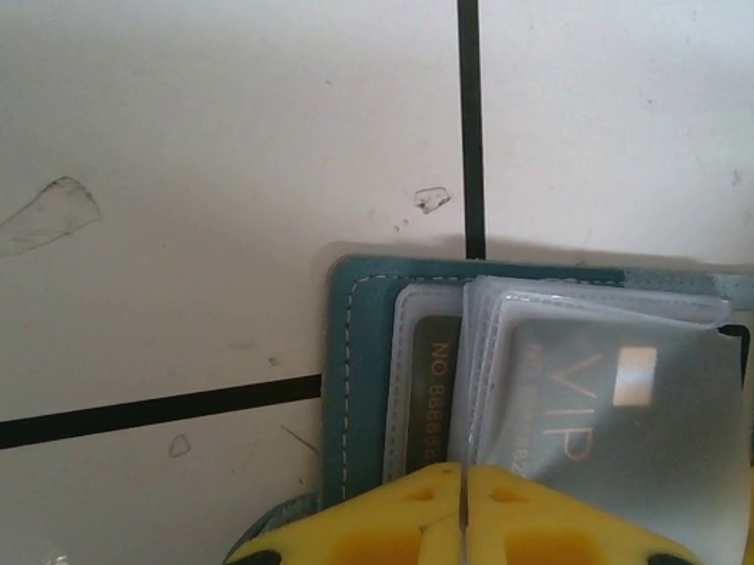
**Between saying the greyish credit card marked VIP is on the photo's right and saying it is on the photo's left, which is the mistake, the first or the second?**
the second

**If a spotlight sweeping sideways lit the greyish credit card marked VIP first and then the dark card at (434, 375), which way was it moving, right or left?**
left

